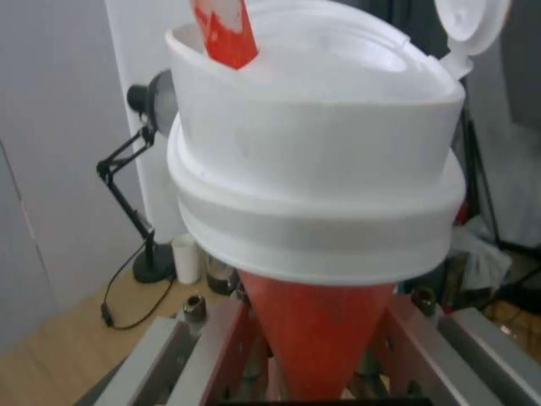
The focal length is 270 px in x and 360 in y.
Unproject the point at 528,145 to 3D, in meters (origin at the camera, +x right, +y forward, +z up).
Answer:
(2.001, 2.098, 0.354)

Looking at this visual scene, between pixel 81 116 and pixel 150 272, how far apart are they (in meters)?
0.560

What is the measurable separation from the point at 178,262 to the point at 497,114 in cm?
258.0

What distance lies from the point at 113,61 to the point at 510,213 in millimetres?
2937

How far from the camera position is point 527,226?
2.228 m

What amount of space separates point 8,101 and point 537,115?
6.985ft

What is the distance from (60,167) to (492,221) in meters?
2.809

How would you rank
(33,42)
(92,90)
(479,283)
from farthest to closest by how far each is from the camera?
(479,283) → (92,90) → (33,42)

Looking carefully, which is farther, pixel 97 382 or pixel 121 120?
pixel 121 120

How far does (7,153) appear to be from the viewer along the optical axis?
91.1cm

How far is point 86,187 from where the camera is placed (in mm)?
1077

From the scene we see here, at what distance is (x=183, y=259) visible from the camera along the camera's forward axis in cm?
79.0

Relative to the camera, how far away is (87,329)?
699 millimetres

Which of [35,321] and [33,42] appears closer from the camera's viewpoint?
[33,42]

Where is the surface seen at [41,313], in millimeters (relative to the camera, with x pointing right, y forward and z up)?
(-913, 1070, -320)

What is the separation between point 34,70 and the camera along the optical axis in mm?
905

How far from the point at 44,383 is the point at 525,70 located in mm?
1896

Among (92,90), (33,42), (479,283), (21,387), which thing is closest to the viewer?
(21,387)

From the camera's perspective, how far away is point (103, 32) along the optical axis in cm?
99.9

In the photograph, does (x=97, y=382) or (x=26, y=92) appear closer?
(x=97, y=382)

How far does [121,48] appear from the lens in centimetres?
101.7

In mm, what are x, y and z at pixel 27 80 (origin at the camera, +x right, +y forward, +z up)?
(-817, 900, 315)

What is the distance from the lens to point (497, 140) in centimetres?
219.9
